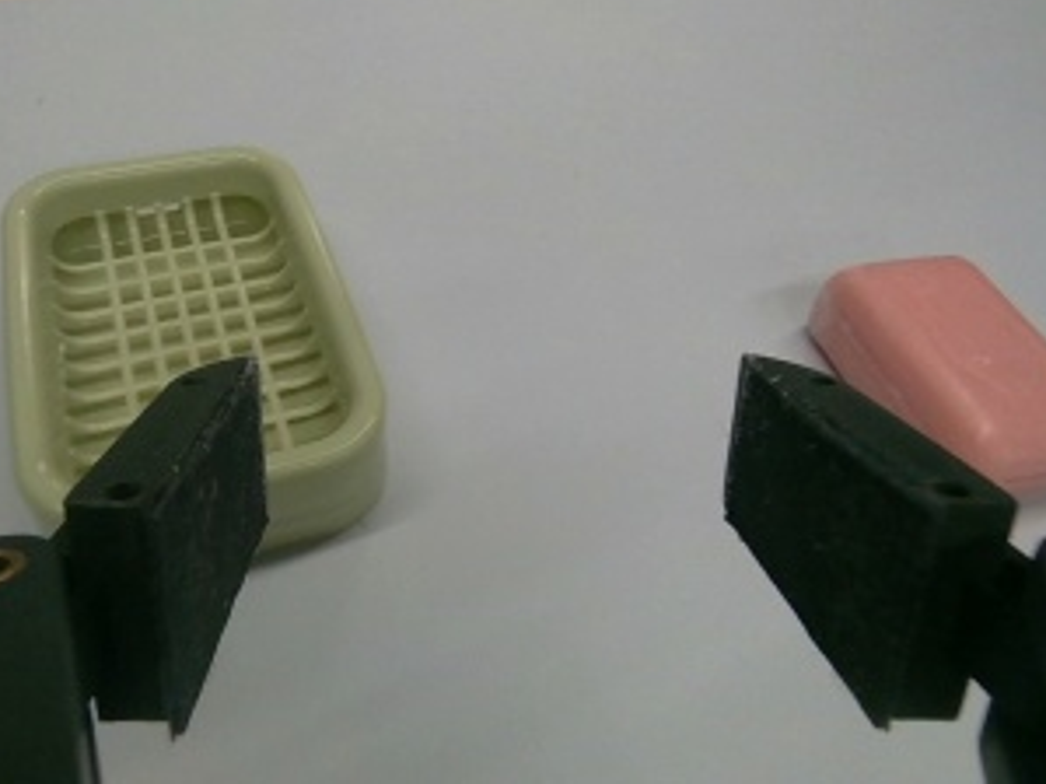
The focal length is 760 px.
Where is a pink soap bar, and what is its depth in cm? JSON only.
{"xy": [921, 334], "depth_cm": 22.1}
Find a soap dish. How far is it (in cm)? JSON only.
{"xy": [169, 274], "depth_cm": 22.5}
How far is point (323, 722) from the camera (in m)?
0.168
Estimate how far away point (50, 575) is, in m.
0.065
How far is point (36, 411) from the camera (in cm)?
17.3
